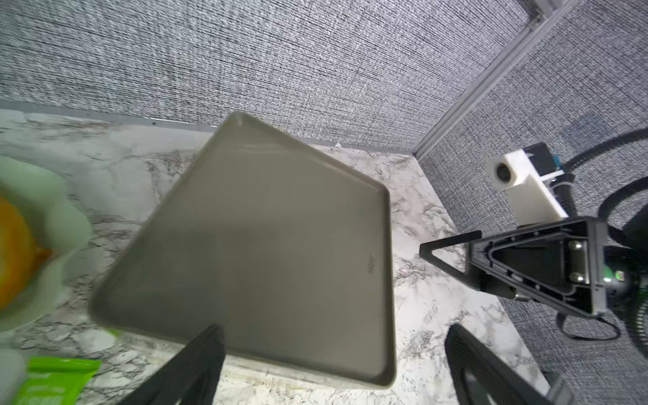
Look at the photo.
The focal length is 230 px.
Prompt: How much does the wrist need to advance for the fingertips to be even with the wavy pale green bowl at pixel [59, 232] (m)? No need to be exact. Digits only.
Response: 0.16

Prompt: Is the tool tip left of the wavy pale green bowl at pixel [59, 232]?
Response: no

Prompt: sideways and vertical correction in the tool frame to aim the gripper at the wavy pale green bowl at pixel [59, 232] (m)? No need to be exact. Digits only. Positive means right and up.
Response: -0.31, -0.06

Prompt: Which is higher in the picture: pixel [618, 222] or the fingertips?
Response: pixel [618, 222]

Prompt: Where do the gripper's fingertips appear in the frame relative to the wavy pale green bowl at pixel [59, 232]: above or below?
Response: below

